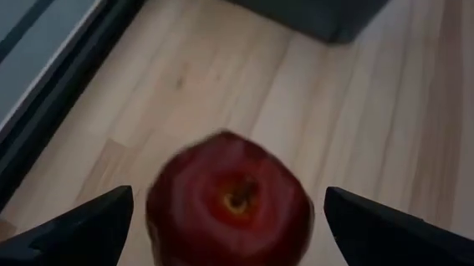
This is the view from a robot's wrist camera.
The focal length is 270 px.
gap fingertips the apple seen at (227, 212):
18 mm.
